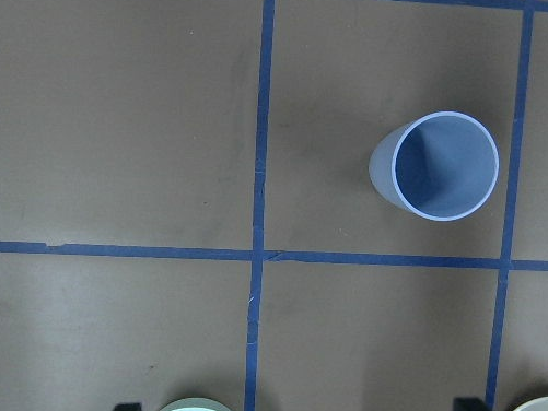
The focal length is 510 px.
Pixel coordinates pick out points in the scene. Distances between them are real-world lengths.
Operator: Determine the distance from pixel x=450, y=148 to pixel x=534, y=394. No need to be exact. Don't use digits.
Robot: Twenty-seven centimetres.
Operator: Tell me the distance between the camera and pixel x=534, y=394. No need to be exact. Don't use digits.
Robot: Fifty centimetres.
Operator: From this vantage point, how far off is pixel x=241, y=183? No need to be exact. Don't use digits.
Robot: Forty-six centimetres.
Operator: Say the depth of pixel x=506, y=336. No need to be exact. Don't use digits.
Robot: Fifty centimetres.
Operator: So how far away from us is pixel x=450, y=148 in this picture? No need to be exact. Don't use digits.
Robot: Forty-three centimetres.
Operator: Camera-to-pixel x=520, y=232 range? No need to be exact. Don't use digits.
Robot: Forty-nine centimetres.
